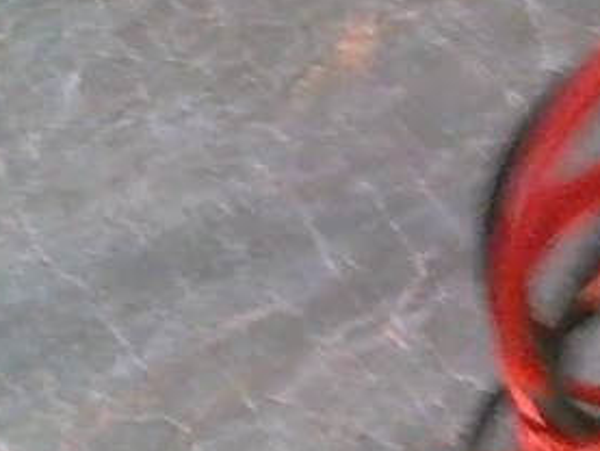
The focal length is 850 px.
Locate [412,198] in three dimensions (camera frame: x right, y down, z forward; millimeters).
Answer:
(33, -8, 242)

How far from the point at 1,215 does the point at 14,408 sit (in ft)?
0.167

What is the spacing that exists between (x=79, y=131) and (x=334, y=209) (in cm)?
7.3

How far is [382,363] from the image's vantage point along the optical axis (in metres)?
0.222

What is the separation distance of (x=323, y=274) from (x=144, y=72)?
79mm

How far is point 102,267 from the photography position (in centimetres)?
22.8

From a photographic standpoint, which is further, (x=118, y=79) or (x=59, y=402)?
(x=118, y=79)

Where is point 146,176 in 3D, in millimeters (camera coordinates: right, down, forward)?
(-41, -13, 239)

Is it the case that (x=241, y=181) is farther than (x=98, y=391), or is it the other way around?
(x=241, y=181)

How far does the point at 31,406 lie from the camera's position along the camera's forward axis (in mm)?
213

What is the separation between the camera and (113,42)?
0.255 m

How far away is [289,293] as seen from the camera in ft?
0.749

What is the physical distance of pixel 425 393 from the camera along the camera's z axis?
0.722 feet

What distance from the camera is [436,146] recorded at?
249mm

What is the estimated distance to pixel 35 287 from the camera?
0.737 ft

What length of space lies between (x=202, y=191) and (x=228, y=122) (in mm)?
23

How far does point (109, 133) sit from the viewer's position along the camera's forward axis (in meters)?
0.244

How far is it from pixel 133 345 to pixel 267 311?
3.4cm

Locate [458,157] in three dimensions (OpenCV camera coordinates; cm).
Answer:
(4.7, -2.0, 24.9)

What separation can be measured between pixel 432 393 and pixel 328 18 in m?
0.119

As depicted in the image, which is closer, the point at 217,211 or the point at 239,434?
the point at 239,434
